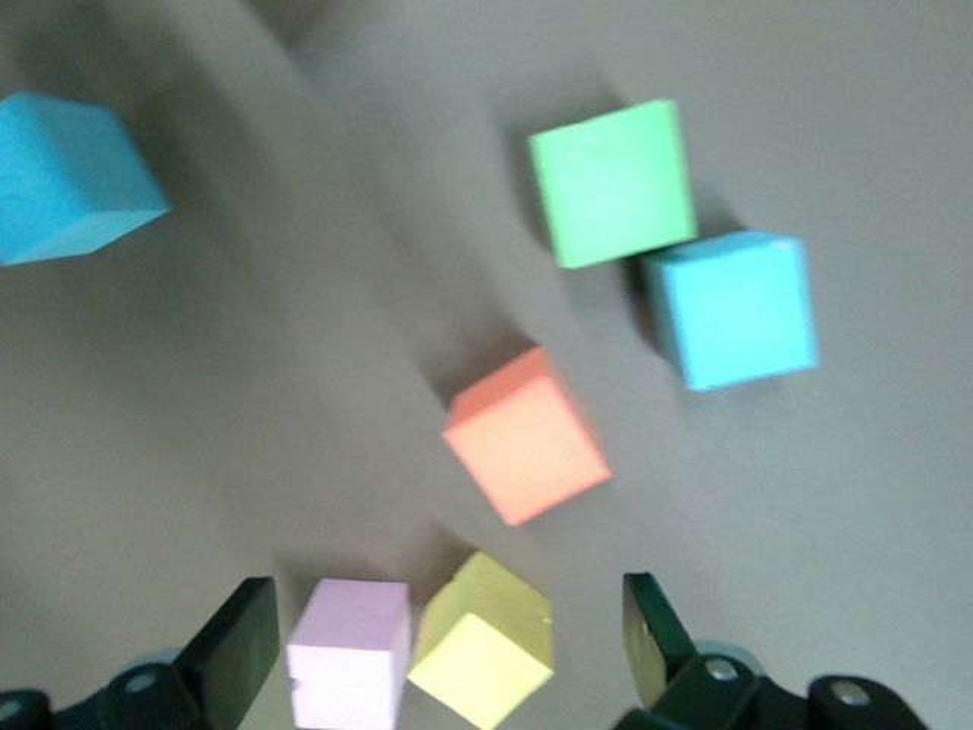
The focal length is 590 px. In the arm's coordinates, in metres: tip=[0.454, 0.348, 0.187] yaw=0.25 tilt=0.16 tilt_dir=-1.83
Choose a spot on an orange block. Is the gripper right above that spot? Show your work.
Orange block: at (519, 434)
Spot straight below the gripper: (486, 421)
Offset right in the image ≈ 0.017 m
Offset up in the image ≈ -0.007 m
Image right, in the arm's axes = (cos(yaw), sin(yaw)) = (cos(0.25), sin(0.25)) = (0.969, 0.247)
Image up, in the arm's axes = (-sin(yaw), cos(yaw)) = (-0.247, 0.969)
Move = offset right * image right + offset up * image up = 0.017 * (0.969, 0.247) + (-0.007) * (-0.247, 0.969) = (0.018, -0.003) m
Target = tip + move = (0.454, 0.348) + (0.018, -0.003) = (0.472, 0.345) m
Distance to move = sqrt(0.018^2 + (-0.003)^2) = 0.018 m
Lined up (within 0.02 m)? 0.018 < 0.02, so yes
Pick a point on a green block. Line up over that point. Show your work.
Green block: at (613, 181)
Spot straight below the gripper: (486, 421)
Offset right in the image ≈ 0.058 m
Offset up in the image ≈ 0.111 m
Image right, in the arm's axes = (cos(yaw), sin(yaw)) = (cos(0.25), sin(0.25)) = (0.969, 0.247)
Image up, in the arm's axes = (-sin(yaw), cos(yaw)) = (-0.247, 0.969)
Move = offset right * image right + offset up * image up = 0.058 * (0.969, 0.247) + 0.111 * (-0.247, 0.969) = (0.029, 0.122) m
Target = tip + move = (0.454, 0.348) + (0.029, 0.122) = (0.483, 0.470) m
Distance to move = sqrt(0.029^2 + 0.122^2) = 0.125 m
Lined up already (within 0.02 m)? 0.125 >= 0.02, so no
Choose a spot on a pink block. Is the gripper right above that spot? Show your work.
Pink block: at (350, 645)
Spot straight below the gripper: (486, 421)
Offset right in the image ≈ -0.079 m
Offset up in the image ≈ -0.136 m
Image right, in the arm's axes = (cos(yaw), sin(yaw)) = (cos(0.25), sin(0.25)) = (0.969, 0.247)
Image up, in the arm's axes = (-sin(yaw), cos(yaw)) = (-0.247, 0.969)
Move = offset right * image right + offset up * image up = -0.079 * (0.969, 0.247) + (-0.136) * (-0.247, 0.969) = (-0.043, -0.151) m
Target = tip + move = (0.454, 0.348) + (-0.043, -0.151) = (0.411, 0.197) m
Distance to move = sqrt((-0.043)^2 + (-0.151)^2) = 0.157 m
Lined up (within 0.02 m)? 0.157 >= 0.02, so no
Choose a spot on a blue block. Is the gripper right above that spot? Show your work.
Blue block: at (79, 189)
Spot straight below the gripper: (486, 421)
Offset right in the image ≈ -0.188 m
Offset up in the image ≈ 0.112 m
Image right, in the arm's axes = (cos(yaw), sin(yaw)) = (cos(0.25), sin(0.25)) = (0.969, 0.247)
Image up, in the arm's axes = (-sin(yaw), cos(yaw)) = (-0.247, 0.969)
Move = offset right * image right + offset up * image up = -0.188 * (0.969, 0.247) + 0.112 * (-0.247, 0.969) = (-0.210, 0.062) m
Target = tip + move = (0.454, 0.348) + (-0.210, 0.062) = (0.244, 0.410) m
Distance to move = sqrt((-0.210)^2 + 0.062^2) = 0.219 m
Lined up (within 0.02 m)? 0.219 >= 0.02, so no
